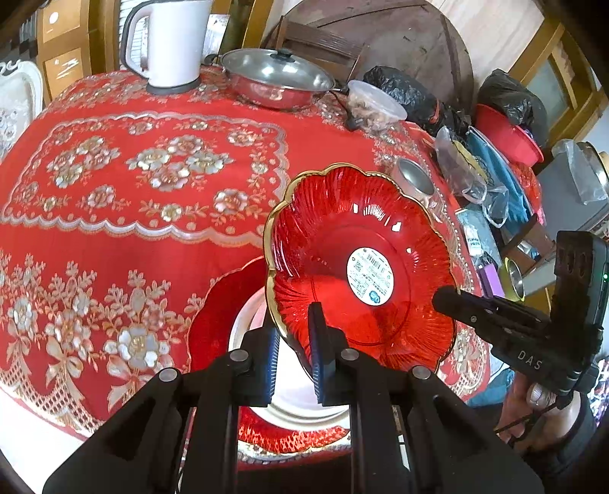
**depth of pixel (286, 294)
A rough figure will do. Reply in plain English.**
Around 12 centimetres.

**Does pixel (356, 144) appear closer to the camera than pixel (480, 144) in this picture? (yes/no)**
Yes.

**is pixel (364, 288) further away than 7.8 centimetres from cam
(yes/no)**
Yes.

**pixel (437, 179) or pixel (292, 319) nearer to camera
Reply in plain English.**
It's pixel (292, 319).

**Tell me how far it is between pixel (480, 144) and pixel (356, 144). A rough figure will do. Reply in plain English.**
That's roughly 71 centimetres.

**how far is pixel (308, 95) from pixel (292, 319) in real life
A rough figure will do. Reply in plain English.**
Best guess: 46 centimetres.

**Length of the straight line joining pixel (364, 288) and pixel (286, 294)? A rough figure will do. Reply in plain English.**
Close to 6 centimetres.

